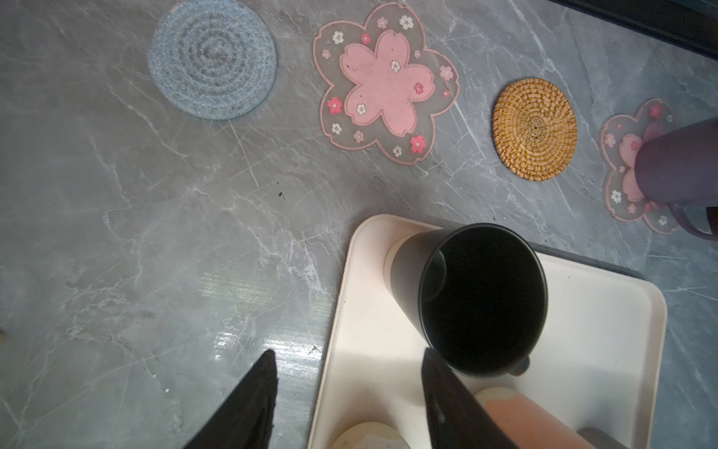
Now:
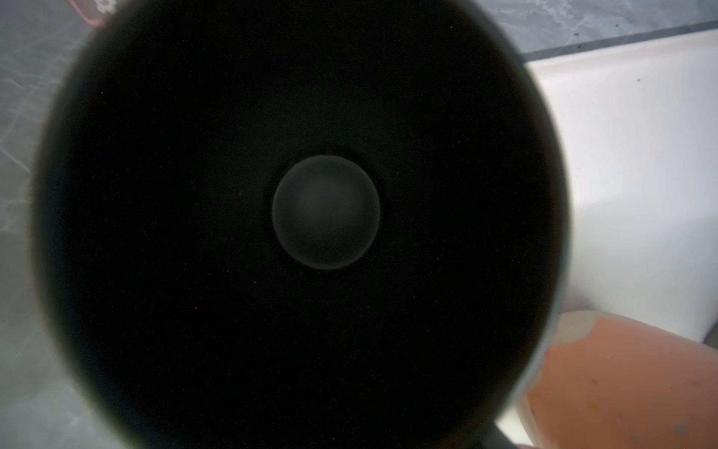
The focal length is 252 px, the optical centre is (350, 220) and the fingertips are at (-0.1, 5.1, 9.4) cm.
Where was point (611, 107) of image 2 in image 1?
[552, 285]
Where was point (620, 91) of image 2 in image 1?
[559, 280]
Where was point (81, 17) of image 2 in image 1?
[322, 129]
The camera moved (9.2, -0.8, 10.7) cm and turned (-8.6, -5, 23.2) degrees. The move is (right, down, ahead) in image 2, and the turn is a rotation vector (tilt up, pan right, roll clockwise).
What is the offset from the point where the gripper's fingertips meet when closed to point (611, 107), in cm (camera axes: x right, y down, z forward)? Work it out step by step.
Same point in image 1: (552, 285)
Lens distortion: small, but non-square pixels can throw off triangulation
Estimated depth ≈ 15.1 cm
Right of the camera ≈ 15.7 cm
Down from the camera ≈ -6.3 cm
Offset = (right, down, depth) − fingertips = (15.7, -6.3, 15.1) − (-0.1, 5.1, 9.4) = (15.8, -11.4, 5.7) cm
Between the fingers? no
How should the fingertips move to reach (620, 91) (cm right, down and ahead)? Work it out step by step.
Same point in image 1: (559, 280)
Lens distortion: small, but non-square pixels can throw off triangulation
Estimated depth ≈ 15.1 cm
Right of the camera ≈ 16.3 cm
Down from the camera ≈ -7.2 cm
Offset = (right, down, depth) − fingertips = (16.3, -7.2, 15.1) − (-0.1, 5.1, 9.4) = (16.4, -12.3, 5.7) cm
Between the fingers? no
